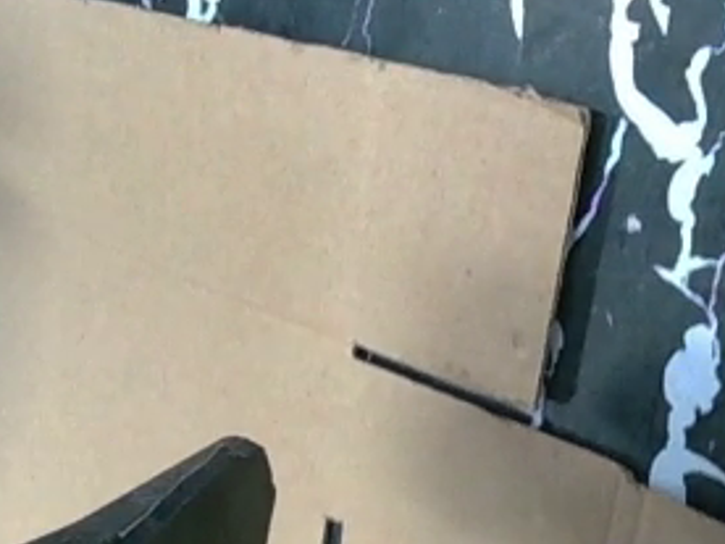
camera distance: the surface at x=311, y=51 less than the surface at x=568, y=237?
no
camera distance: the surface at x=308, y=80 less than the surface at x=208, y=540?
no
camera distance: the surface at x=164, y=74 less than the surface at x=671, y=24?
no
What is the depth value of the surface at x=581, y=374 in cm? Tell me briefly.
Roughly 16.7 cm.
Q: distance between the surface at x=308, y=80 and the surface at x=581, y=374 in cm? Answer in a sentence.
It comes to 7.0 cm.
